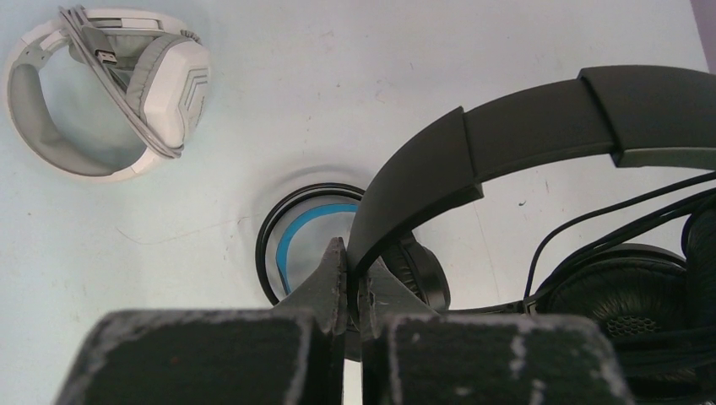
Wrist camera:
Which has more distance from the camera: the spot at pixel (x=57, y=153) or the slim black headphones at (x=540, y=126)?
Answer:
the spot at pixel (x=57, y=153)
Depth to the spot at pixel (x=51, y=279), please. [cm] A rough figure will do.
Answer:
41 centimetres
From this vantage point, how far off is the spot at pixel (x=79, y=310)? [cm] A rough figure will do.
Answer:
41 centimetres
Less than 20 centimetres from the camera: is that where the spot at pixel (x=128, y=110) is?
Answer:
no
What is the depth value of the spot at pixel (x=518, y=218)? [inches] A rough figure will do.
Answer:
20 inches
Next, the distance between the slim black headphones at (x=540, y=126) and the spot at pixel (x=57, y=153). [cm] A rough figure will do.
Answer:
48 centimetres
